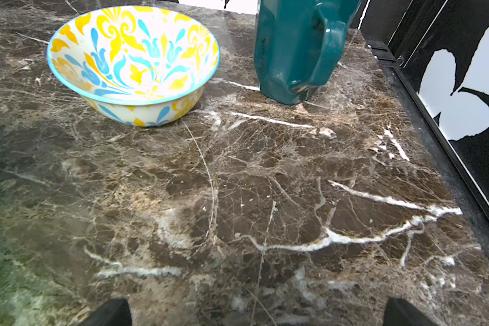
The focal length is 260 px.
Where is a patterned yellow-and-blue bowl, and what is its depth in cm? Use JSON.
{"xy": [133, 64], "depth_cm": 24.4}
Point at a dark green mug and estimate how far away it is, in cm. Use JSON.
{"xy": [300, 32], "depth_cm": 20.0}
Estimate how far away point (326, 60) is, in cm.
18.6
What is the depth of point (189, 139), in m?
0.22
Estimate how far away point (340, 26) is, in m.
0.18
